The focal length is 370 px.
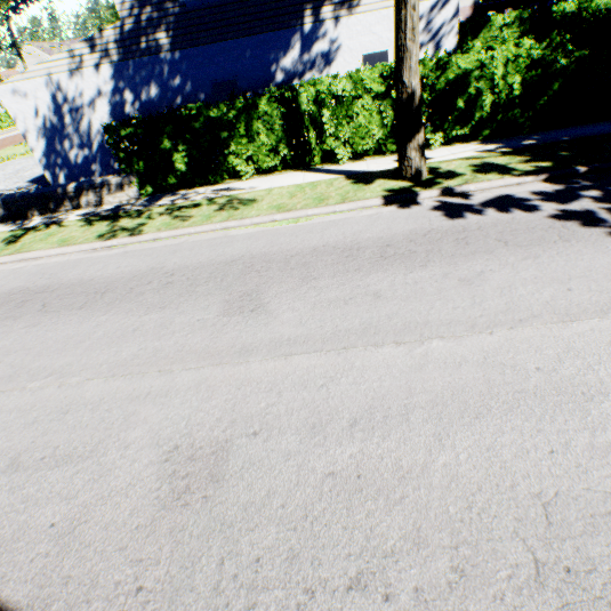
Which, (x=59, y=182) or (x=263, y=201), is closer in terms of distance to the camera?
(x=263, y=201)

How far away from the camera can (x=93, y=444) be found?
13.1ft

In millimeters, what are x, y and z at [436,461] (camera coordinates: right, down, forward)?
(1140, 1353, 3114)

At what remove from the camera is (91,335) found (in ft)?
18.8

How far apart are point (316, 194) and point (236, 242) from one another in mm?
2465

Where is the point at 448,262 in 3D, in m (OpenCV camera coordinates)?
(2.23, -0.67, 5.58)

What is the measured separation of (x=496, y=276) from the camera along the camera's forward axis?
16.6 ft

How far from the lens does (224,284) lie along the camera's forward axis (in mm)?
6260

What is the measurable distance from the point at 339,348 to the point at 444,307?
1517 millimetres

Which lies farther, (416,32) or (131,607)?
(416,32)

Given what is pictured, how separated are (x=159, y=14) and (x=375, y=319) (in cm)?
1233

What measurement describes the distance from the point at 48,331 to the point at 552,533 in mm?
6947

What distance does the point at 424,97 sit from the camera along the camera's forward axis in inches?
375

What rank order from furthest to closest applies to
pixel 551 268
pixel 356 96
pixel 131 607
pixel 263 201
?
pixel 356 96
pixel 263 201
pixel 551 268
pixel 131 607

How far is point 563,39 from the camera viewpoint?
8.86m

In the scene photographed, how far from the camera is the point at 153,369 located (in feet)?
15.8

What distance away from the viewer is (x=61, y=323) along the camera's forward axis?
20.3 feet

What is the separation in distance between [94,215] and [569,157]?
12191 mm

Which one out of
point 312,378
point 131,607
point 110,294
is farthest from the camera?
point 110,294

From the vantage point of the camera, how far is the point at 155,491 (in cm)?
341

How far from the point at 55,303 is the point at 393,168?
26.5ft

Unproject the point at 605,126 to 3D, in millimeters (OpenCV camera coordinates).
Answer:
(7891, -4696, 9227)

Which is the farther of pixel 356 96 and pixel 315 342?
pixel 356 96
